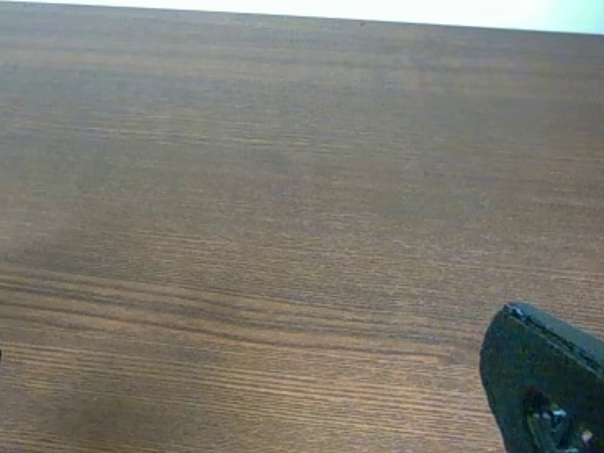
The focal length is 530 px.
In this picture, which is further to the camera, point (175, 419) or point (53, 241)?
point (53, 241)

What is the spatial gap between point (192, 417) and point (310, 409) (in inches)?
2.24

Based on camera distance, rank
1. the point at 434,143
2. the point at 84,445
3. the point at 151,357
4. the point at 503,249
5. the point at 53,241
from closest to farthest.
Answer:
the point at 84,445
the point at 151,357
the point at 53,241
the point at 503,249
the point at 434,143

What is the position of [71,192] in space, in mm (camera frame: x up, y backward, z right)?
(24, -351, -161)

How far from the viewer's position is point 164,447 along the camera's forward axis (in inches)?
9.36

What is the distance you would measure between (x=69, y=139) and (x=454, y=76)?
0.354 m

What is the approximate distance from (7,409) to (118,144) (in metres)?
0.218

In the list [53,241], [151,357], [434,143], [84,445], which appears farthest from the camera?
[434,143]

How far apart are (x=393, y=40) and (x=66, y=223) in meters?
0.391

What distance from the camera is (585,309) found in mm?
329

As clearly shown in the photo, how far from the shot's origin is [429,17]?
1.935ft

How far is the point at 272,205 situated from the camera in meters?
0.364

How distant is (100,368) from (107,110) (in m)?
0.245

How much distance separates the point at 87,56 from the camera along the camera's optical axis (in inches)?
19.28

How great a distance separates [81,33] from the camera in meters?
0.522

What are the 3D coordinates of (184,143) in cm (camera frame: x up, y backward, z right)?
(6.5, -40.5, -9.3)

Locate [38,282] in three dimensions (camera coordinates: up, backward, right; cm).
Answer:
(-3.3, -29.3, -15.4)

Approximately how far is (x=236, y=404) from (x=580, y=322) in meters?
0.201

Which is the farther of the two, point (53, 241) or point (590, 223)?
point (590, 223)

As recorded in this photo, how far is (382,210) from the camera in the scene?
0.373m

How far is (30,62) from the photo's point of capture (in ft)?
1.543

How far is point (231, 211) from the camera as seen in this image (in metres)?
0.356
